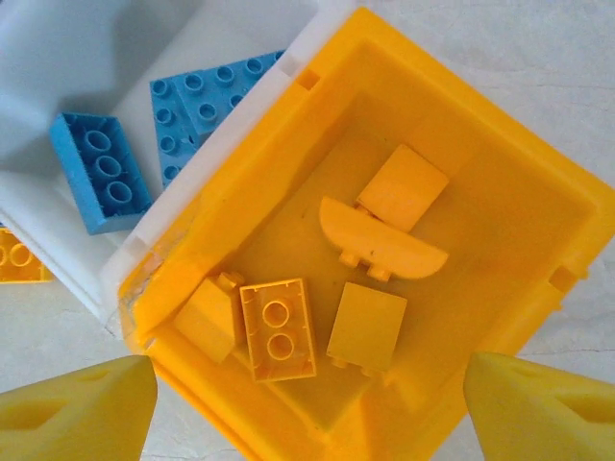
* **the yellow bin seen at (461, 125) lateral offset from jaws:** 0.060 m to the right
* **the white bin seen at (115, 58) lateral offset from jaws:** 0.105 m to the left
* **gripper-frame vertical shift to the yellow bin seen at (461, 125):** 0.045 m up
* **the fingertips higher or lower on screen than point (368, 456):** Higher
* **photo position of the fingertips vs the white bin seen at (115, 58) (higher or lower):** Lower
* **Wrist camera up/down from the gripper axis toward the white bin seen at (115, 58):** Up
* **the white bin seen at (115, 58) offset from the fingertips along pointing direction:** 0.158 m
